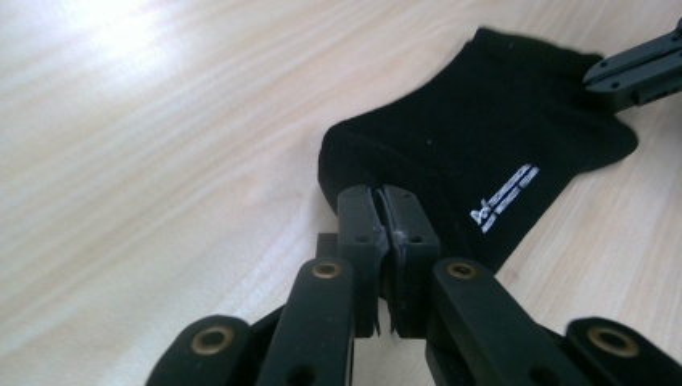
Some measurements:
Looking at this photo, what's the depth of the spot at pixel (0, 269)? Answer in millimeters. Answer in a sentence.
In this image, the depth of the spot at pixel (0, 269) is roughly 119 mm.
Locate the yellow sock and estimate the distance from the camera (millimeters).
I can't answer that: there isn't a yellow sock in the photo.
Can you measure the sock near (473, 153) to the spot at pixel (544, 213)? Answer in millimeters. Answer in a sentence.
The distance separating the sock near (473, 153) and the spot at pixel (544, 213) is roughly 42 mm.
